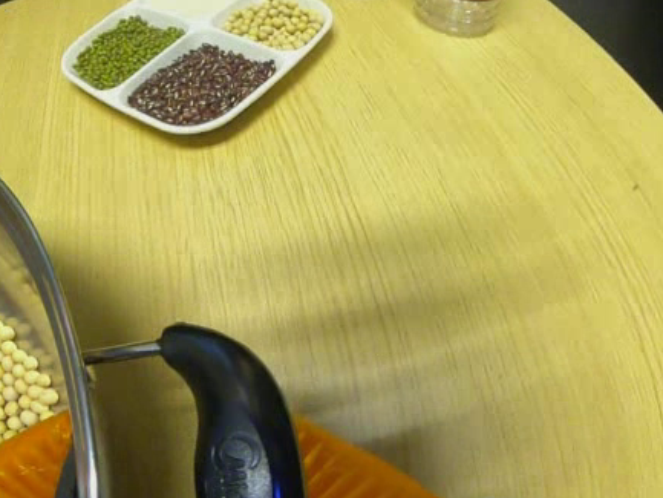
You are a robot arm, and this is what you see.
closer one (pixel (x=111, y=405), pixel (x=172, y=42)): Pixel (x=111, y=405)
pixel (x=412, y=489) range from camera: 9.9 cm
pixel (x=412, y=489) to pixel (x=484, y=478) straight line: 9.7 cm
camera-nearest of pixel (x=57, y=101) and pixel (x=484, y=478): Pixel (x=484, y=478)
